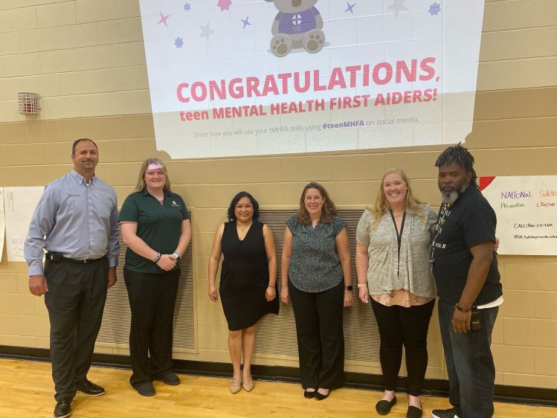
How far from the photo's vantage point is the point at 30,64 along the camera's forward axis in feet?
11.2

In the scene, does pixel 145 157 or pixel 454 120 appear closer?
pixel 454 120

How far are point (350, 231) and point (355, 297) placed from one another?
18.8 inches

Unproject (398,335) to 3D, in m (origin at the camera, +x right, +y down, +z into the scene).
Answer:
(0.76, 0.80, 2.59)

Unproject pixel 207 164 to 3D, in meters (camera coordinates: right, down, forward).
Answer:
(-0.55, -0.34, 3.16)

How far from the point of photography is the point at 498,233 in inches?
106

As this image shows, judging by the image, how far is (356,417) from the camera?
2.55 meters

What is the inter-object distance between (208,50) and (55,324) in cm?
219

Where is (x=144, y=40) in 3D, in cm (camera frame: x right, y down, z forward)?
(-104, -130, 318)

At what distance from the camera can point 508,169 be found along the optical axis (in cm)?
268

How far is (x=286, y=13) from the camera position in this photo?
9.61 ft

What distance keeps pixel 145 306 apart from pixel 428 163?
86.4 inches

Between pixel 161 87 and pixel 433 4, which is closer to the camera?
pixel 433 4

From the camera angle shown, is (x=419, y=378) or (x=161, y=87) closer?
(x=419, y=378)

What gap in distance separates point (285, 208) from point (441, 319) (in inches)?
50.5

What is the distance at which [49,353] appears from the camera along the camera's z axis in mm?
3518

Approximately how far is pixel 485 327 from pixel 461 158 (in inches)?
33.9

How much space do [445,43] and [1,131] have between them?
141 inches

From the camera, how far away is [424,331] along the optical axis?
2.54 meters

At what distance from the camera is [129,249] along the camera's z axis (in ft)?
9.61

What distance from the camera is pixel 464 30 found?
105 inches
